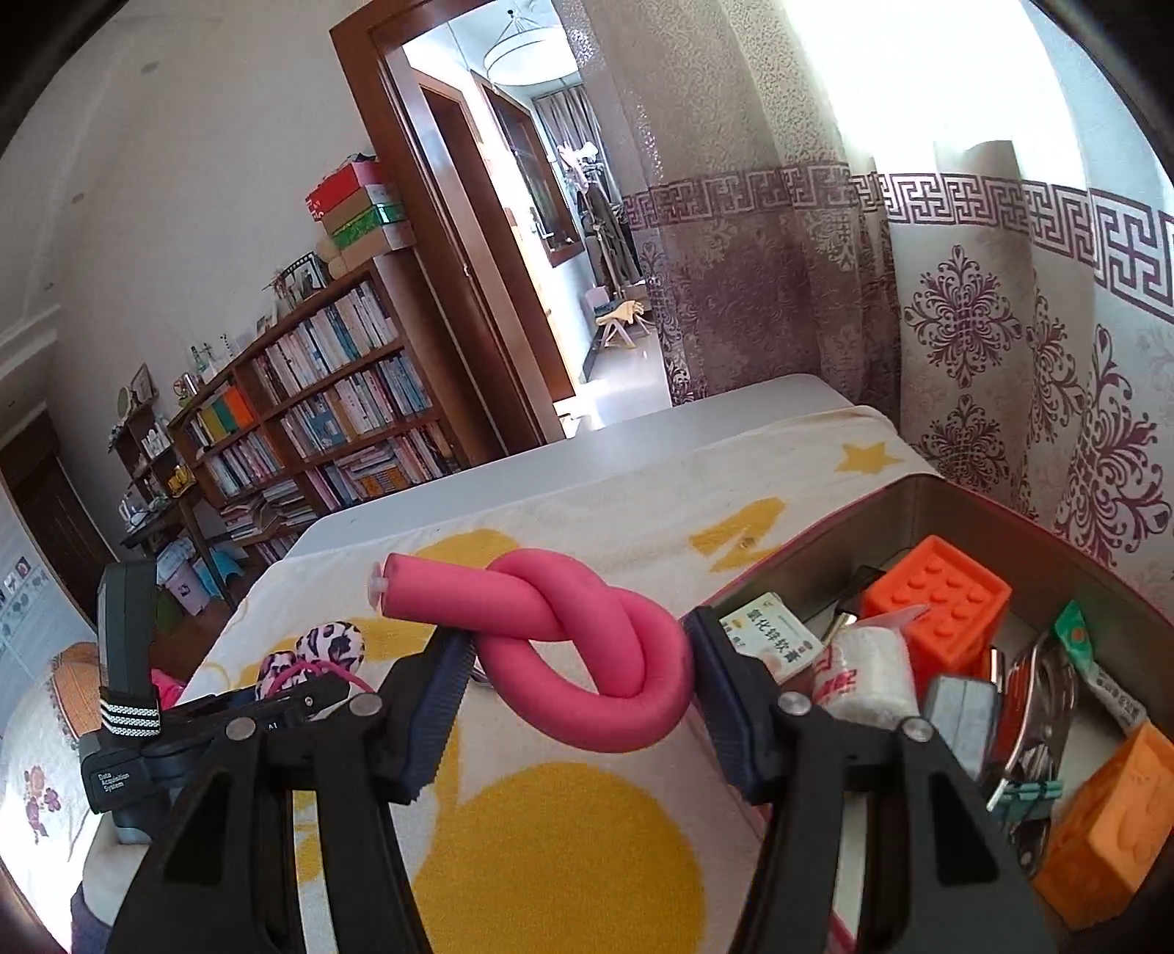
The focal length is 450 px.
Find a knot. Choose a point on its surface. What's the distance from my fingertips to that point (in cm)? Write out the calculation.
Where the fingertips would meet: at (581, 625), depth ≈ 12.9 cm
Knot: at (527, 597), depth ≈ 10.8 cm
Forward = object depth − fingertip depth = 10.8 − 12.9 = -2.1 cm
Right of the fingertips ≈ -1.3 cm
Down from the fingertips ≈ -1.3 cm
Distance = √(forward² + right² + down²) = √((-2.1)² + (-1.3)² + (-1.3)²) = 2.8 cm
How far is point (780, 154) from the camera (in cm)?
32.1
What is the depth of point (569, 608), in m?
0.108
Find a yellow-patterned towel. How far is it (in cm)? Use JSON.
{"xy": [540, 846], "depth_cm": 16.3}
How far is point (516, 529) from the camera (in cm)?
41.4
